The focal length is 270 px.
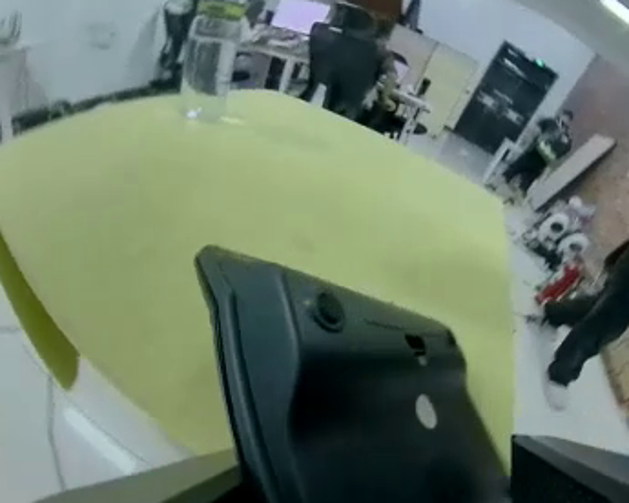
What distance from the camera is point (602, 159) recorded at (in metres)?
2.615

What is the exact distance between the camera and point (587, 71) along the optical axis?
3.512 metres

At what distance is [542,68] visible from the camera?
3.951 m

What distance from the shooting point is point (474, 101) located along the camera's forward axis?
16.024 ft

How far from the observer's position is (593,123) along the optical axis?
119.87 inches

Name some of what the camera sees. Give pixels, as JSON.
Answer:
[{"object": "calculator", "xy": [363, 454]}, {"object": "clear bottle", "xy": [208, 61]}]

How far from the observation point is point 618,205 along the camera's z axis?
208.3 centimetres

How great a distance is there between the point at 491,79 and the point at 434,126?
1591mm

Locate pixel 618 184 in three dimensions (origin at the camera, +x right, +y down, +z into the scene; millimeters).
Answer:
(3678, -1103, 2180)

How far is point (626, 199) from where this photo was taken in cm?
199.2

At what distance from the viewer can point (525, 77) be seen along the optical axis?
4194 mm

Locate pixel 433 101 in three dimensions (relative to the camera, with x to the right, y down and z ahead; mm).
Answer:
(2084, -3023, 4879)
